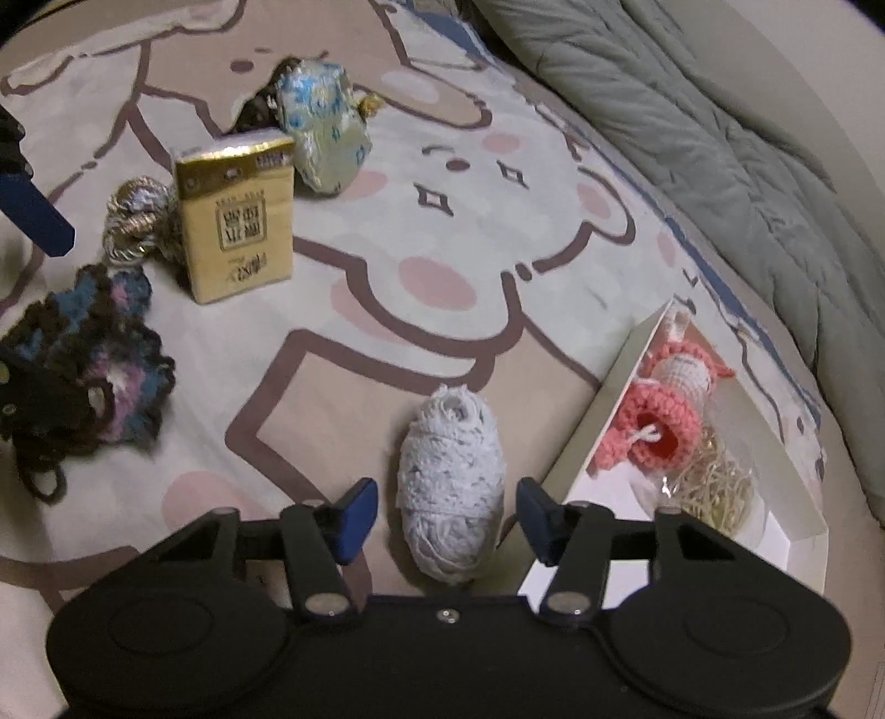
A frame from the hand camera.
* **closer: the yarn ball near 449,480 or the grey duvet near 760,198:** yarn ball
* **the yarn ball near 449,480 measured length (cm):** 8
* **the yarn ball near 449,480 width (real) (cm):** 4
